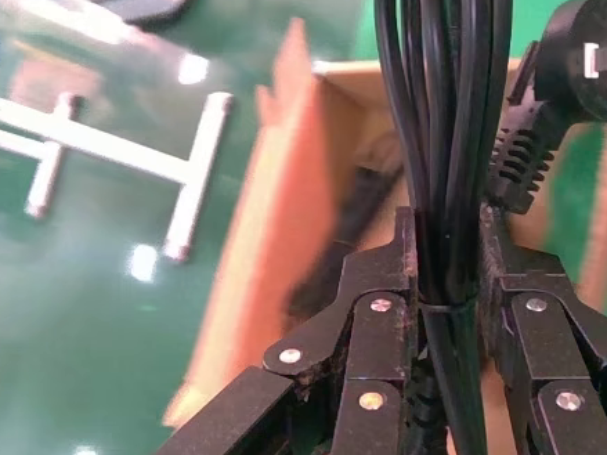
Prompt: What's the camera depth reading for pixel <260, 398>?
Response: About 10 cm.

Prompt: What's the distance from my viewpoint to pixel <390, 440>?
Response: About 9 cm.

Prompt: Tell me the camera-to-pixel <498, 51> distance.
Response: About 13 cm.

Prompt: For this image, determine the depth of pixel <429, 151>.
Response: About 15 cm.

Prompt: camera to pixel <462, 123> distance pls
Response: About 14 cm.

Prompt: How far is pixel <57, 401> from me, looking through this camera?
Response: About 65 cm.

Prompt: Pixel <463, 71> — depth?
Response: About 14 cm.

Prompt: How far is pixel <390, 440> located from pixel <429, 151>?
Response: About 8 cm.

